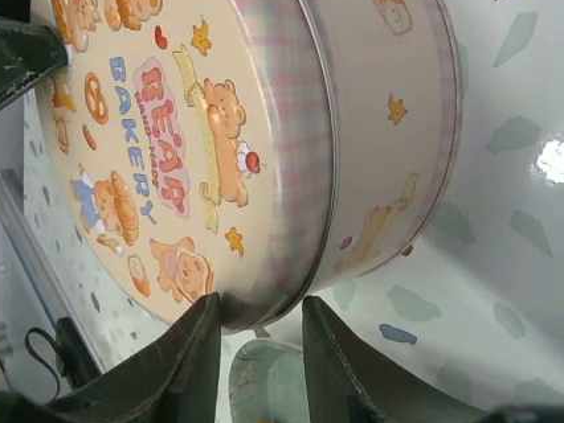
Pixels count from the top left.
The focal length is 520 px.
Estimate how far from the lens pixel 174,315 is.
16.4 centimeters.
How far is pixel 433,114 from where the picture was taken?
14.0 centimeters.
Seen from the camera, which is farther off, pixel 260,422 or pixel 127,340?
Pixel 127,340.
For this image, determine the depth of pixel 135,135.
15.0 centimeters.
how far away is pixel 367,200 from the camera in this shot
12.8 centimeters.
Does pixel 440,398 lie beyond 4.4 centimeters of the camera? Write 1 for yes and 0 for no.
1
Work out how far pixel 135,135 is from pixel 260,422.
16.6 centimeters.
